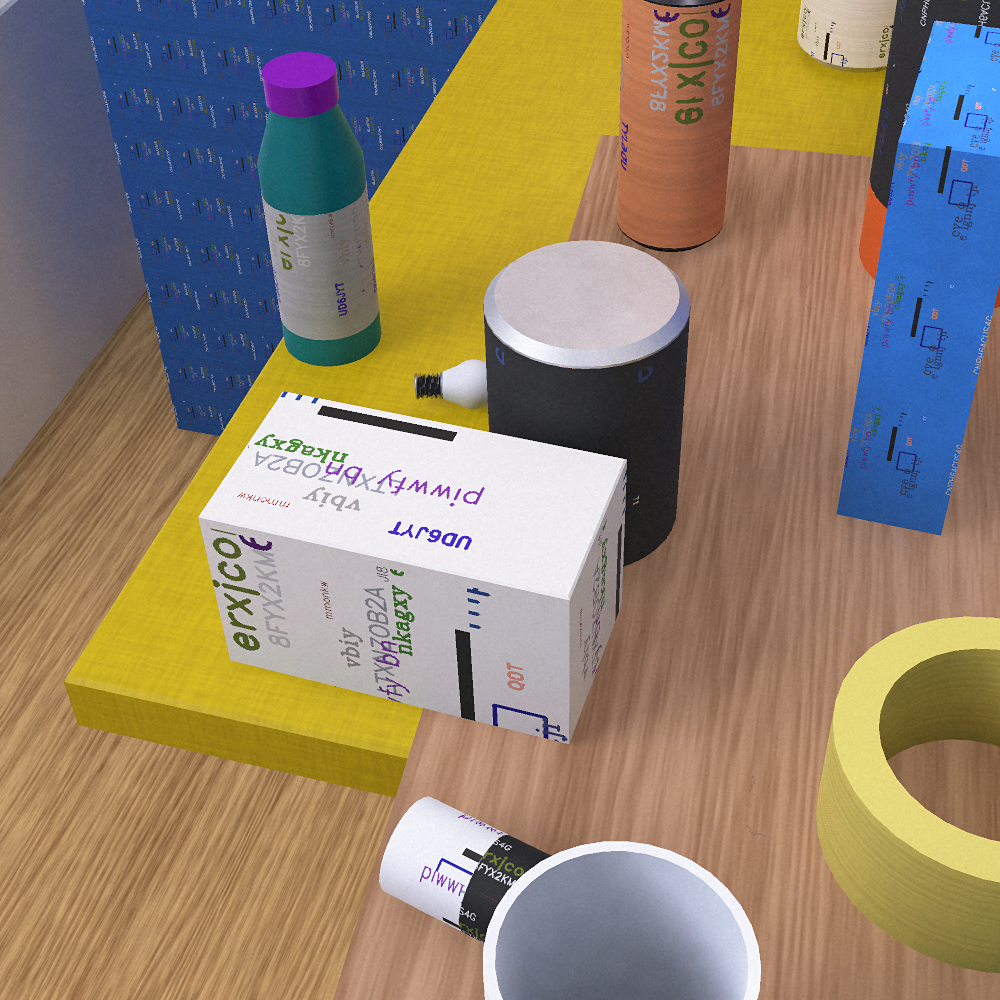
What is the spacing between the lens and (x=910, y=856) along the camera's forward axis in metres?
0.46

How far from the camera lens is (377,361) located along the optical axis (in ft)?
2.33

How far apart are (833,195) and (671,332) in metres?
0.29

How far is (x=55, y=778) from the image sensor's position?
1.61m

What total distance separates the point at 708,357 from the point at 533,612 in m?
0.24

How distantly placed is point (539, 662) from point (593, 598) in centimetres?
3.1

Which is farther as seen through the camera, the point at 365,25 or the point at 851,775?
the point at 365,25

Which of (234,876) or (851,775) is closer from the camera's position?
(851,775)

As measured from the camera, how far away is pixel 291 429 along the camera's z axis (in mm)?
561

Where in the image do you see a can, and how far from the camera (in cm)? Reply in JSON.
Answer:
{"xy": [595, 367], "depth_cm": 53.4}

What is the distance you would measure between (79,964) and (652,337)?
3.709 ft

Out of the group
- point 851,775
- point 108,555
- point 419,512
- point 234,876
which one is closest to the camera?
point 851,775

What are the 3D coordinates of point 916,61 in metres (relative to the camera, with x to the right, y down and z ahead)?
(0.177, -0.186, 0.663)

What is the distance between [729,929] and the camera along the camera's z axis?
398 mm

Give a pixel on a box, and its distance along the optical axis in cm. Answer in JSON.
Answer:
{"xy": [420, 562], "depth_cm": 51.1}

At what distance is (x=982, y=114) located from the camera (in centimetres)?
52.2

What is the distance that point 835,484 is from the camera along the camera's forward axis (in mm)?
642

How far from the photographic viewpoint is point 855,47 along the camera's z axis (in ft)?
2.87

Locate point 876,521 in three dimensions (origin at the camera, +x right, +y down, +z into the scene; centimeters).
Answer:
(15.0, 0.9, 62.4)
